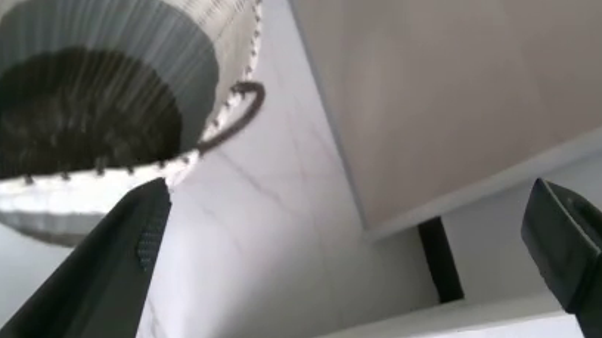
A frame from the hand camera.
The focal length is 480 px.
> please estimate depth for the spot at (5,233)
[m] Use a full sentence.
The spot at (5,233) has a depth from the camera of 0.86m.
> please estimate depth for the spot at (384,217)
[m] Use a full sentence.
The spot at (384,217) has a depth from the camera of 1.28m.
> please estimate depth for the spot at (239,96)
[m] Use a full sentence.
The spot at (239,96) has a depth from the camera of 0.65m.
